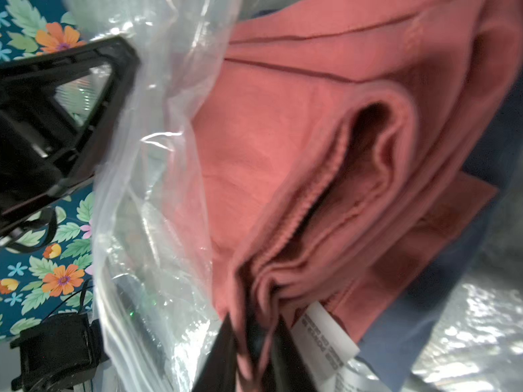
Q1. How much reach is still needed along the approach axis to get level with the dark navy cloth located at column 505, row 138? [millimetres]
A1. Around 22 mm to go.

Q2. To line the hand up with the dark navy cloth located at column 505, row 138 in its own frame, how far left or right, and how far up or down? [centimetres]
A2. It's 9.7 cm to the right and 6.8 cm up.

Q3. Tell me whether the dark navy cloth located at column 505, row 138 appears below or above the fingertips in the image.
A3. In the image, the dark navy cloth located at column 505, row 138 is above the fingertips.

